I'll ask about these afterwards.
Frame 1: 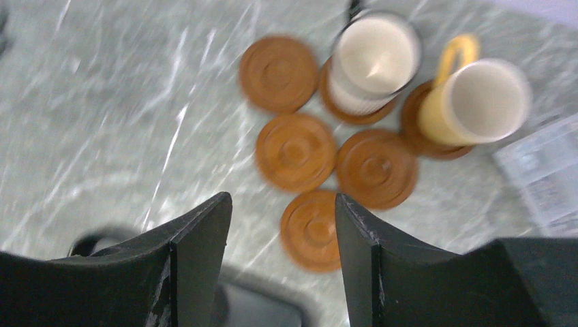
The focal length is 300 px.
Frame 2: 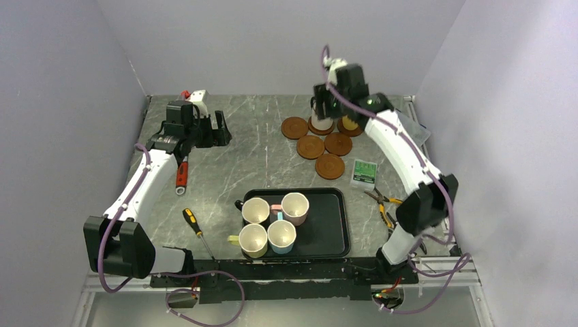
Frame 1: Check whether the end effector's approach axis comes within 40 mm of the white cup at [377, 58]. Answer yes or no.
No
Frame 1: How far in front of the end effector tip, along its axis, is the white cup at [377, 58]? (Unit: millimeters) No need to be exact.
204 mm
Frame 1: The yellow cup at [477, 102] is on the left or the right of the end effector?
Right
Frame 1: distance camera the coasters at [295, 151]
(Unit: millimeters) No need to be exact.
401 mm
